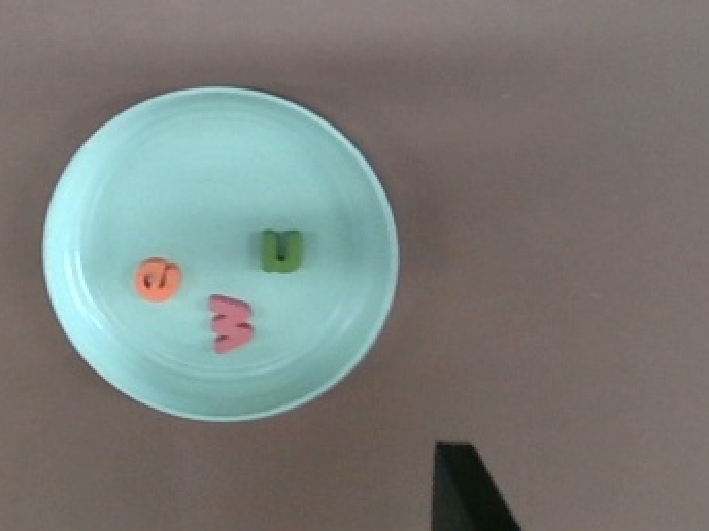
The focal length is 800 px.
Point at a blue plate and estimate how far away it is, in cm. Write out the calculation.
Location: (182, 180)
Edges: (44, 255), (396, 255)
Size in pixels = 396 - 44 = 352 px
True size ~ 19.7 cm
Distance from the camera = focal length * true size / size in pixels = 800 * 19.7 / 352 = 44.8 cm
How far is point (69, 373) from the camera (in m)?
0.495
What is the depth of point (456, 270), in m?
0.470
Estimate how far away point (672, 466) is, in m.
0.492
